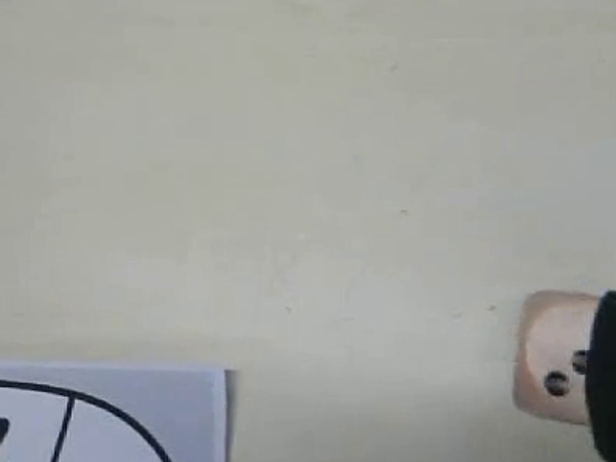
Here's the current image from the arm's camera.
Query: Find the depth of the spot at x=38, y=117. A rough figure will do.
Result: 28 cm
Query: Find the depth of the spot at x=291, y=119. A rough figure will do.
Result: 26 cm
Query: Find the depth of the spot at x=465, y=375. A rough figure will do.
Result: 22 cm
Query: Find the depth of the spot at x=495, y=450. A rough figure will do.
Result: 22 cm
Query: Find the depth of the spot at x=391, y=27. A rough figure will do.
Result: 25 cm
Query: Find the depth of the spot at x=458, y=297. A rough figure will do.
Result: 23 cm
